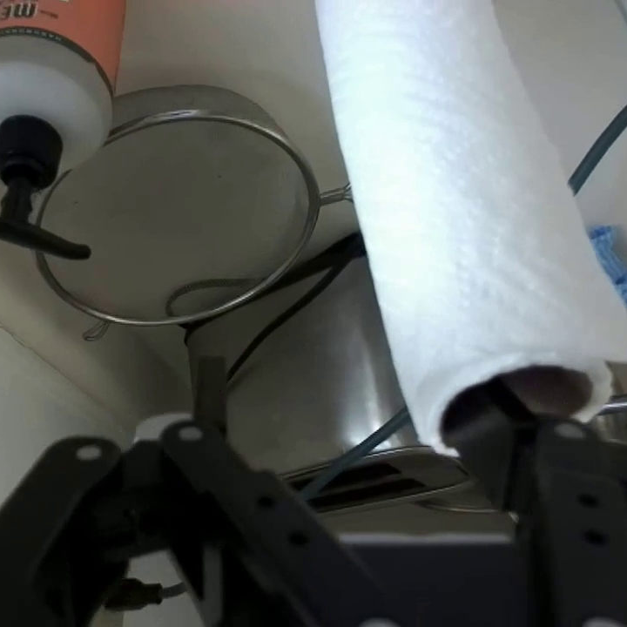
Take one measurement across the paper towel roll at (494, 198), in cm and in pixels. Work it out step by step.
Real span ≈ 5.2 cm
Opposite edges: (362, 233), (566, 180)
Apparent span = √((566 − 362)² + (233 − 180)²) = 211 px
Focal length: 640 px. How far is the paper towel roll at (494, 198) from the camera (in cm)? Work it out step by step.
Depth = focal length × real span / apparent span = 640 × 5.2 / 211 = 15.8 cm
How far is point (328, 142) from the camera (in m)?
0.427
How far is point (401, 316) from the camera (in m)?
0.152
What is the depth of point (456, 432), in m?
0.157
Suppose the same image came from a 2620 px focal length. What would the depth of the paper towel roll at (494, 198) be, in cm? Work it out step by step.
Depth = focal length × real span / apparent span = 2620 × 5.2 / 211 = 64.6 cm
